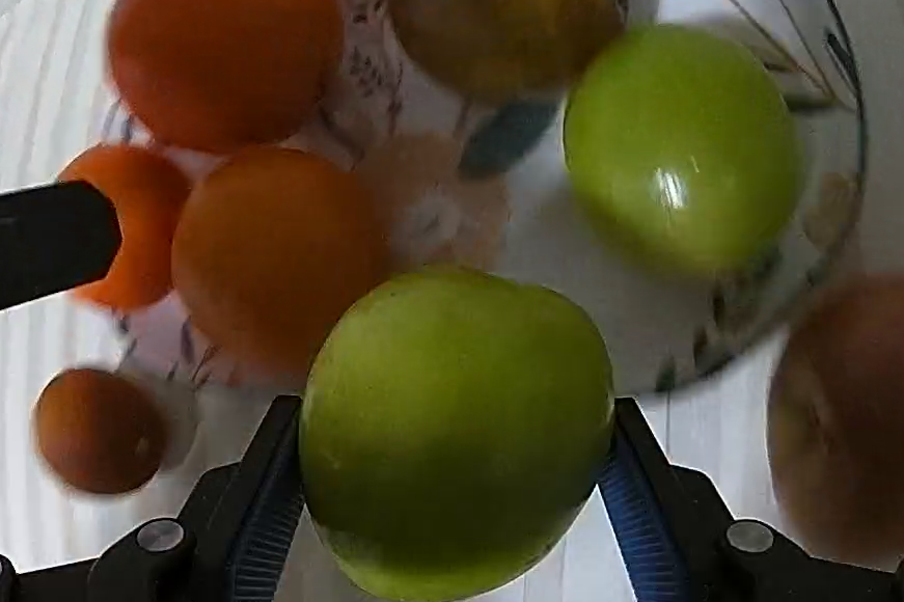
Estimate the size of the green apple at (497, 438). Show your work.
True size ≈ 4.8 cm
Edge pixels: (301, 424), (608, 447)
Size in the image = √((608 − 301)² + (447 − 424)²) = 308 px
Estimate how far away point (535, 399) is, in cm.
8.8
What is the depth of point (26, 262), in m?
0.085
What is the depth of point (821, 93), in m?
0.141
